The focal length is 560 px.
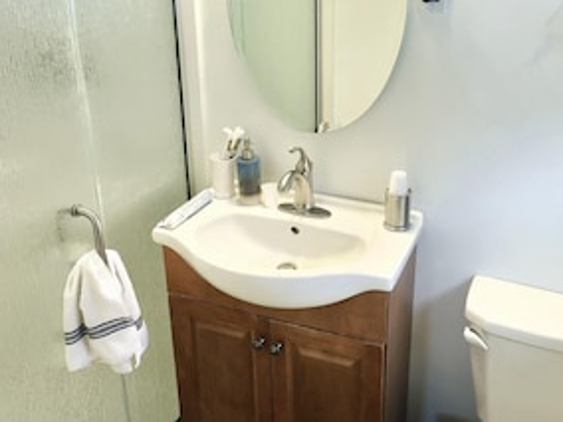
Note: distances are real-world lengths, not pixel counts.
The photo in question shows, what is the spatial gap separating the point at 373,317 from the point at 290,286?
0.72 ft

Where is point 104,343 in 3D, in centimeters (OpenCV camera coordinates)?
(-40, 30, 144)

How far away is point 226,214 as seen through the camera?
1.70 meters

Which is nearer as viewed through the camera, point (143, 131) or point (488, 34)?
point (488, 34)

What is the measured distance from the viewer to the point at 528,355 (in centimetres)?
137

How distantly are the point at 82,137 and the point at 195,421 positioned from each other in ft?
3.03

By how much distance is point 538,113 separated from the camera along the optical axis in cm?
133

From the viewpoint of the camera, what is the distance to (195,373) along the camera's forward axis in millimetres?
1746

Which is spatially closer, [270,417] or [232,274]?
[232,274]

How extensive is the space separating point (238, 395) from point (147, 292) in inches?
17.3

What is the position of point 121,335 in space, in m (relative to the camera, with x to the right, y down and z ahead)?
(-0.37, 0.29, 1.45)

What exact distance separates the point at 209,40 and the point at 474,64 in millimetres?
809

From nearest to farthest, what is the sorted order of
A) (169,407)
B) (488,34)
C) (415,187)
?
1. (488,34)
2. (415,187)
3. (169,407)

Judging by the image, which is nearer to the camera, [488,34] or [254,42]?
[488,34]

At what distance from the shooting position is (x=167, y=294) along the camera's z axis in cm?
177

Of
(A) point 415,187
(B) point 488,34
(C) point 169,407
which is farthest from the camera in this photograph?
(C) point 169,407

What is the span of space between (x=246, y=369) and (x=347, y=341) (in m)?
0.34

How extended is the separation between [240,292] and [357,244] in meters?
0.34

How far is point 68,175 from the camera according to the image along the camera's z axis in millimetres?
1490

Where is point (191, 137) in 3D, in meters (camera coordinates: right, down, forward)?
(-0.28, -0.25, 1.86)

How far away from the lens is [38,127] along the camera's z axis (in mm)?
1379

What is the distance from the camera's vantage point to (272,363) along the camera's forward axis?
159cm

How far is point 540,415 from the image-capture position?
1.42m
